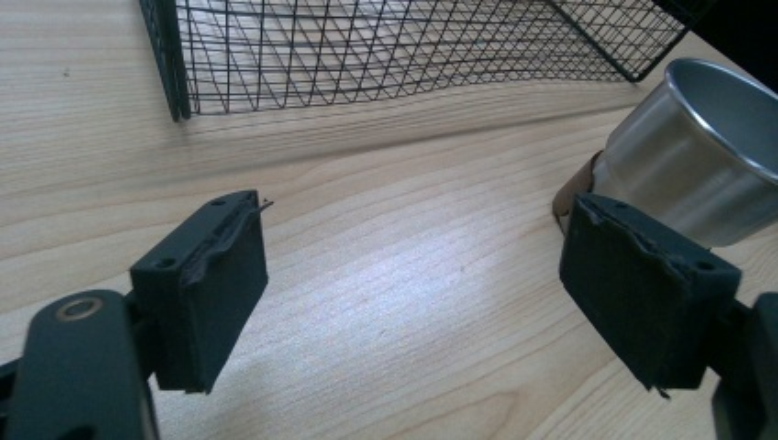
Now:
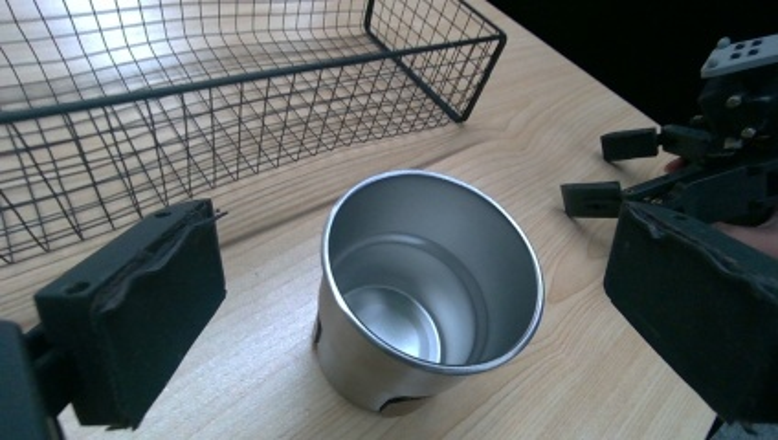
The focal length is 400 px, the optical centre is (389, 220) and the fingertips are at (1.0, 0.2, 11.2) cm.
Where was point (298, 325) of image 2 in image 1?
[539, 202]
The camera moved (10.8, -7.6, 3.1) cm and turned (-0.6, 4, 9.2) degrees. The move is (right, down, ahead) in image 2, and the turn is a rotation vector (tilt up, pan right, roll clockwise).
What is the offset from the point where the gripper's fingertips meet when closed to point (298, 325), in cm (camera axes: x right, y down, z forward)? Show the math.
In image 1: (539, 202)
Lens distortion: small
With the camera's turn undone = (539, 202) rotated by (0.6, -4, -9.2) degrees = (503, 177)
Parallax in x = 503 − 298 = 205 px
Pixels from centre = 503 − 389 = 114 px
Depth = (focal length × move right − pixels from centre × move ahead) ÷ parallax = (400 × 10.8 − 114 × 3.1) ÷ 205 = (4320 − 353.4) ÷ 205 = 3966.6 ÷ 205 = 19.3 cm
Right of the camera = (x − centre x) × depth ÷ focal length = (298 − 389) × 19.3 ÷ 400 = -4.4 cm
Down from the camera = (y − centre y) × depth ÷ focal length = (325 − 220) × 19.3 ÷ 400 = 5.1 cm
Offset = (right, down, depth) − fingertips = (-4.4, 5.1, 19.3) − (1.0, 0.2, 11.2) = (-5.4, 4.9, 8.1) cm
Would closing now pinch that exact spot? no
